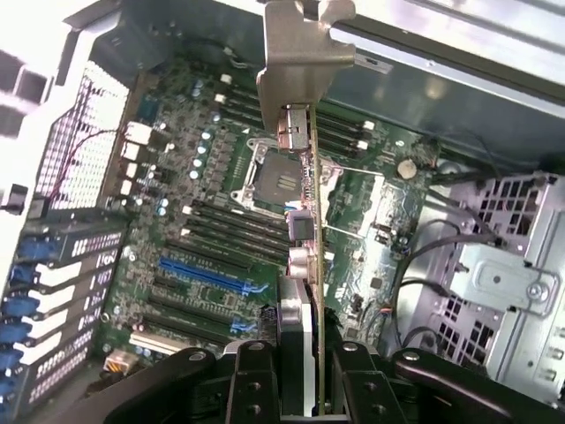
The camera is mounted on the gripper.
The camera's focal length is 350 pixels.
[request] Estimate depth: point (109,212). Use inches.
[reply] It's roughly 13.2 inches from the lens.
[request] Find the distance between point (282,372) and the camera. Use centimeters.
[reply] Estimated at 11.5 centimeters.
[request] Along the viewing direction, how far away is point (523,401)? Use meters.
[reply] Somewhere near 0.079 meters.
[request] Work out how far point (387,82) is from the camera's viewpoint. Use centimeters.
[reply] It's roughly 26.2 centimeters from the lens.
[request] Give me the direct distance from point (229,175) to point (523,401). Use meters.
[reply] Close to 0.309 meters.
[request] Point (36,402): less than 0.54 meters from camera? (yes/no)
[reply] Yes.
